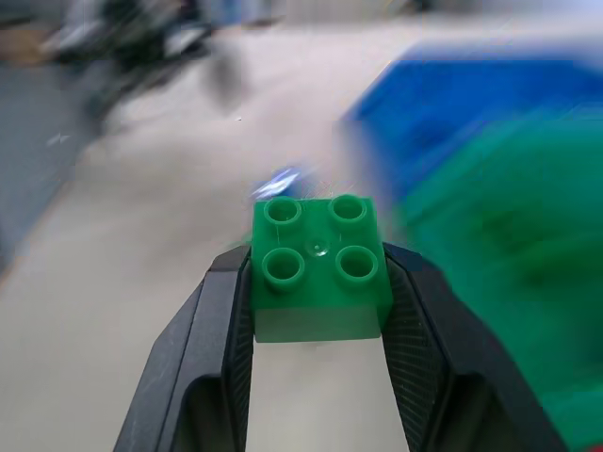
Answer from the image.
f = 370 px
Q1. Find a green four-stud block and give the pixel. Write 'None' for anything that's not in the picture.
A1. (319, 268)

